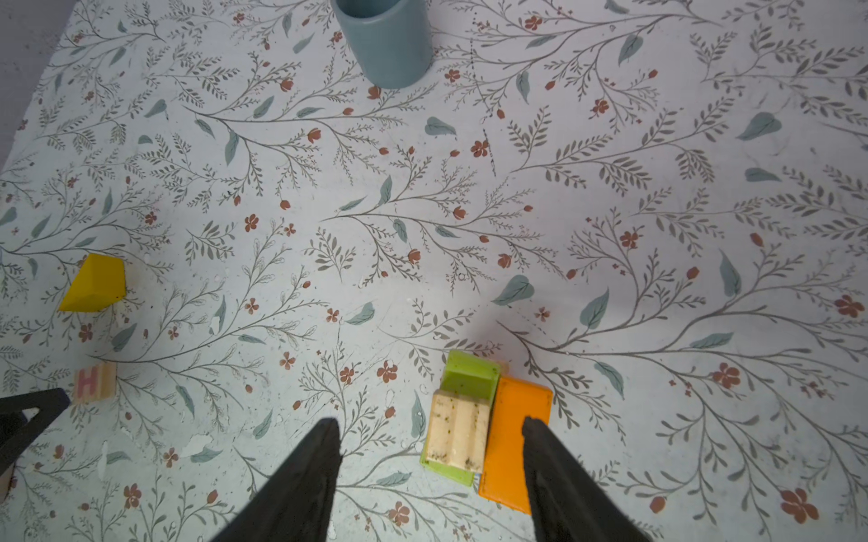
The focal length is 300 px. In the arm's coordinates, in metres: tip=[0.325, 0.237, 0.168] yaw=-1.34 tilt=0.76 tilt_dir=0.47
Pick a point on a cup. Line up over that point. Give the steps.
Cup: at (387, 29)
Where the gripper would land: (455, 403)
Error right in the image ≈ -0.049 m
Error up in the image ≈ 0.256 m
Image right, in the arm's axes = (cos(yaw), sin(yaw)) = (cos(-1.34), sin(-1.34)) = (0.229, -0.973)
Image up, in the arm's axes = (-sin(yaw), cos(yaw)) = (0.973, 0.229)
Move = error right × image right + error up × image up = -0.049 × (0.229, -0.973) + 0.256 × (0.973, 0.229) = (0.238, 0.106) m
Target = tip + move = (0.325, 0.237) + (0.238, 0.106) = (0.563, 0.343) m
Length of the move = √(0.238² + 0.106²) = 0.261 m
Already lined up (within 0.02 m)? 0.261 ≥ 0.02, so no
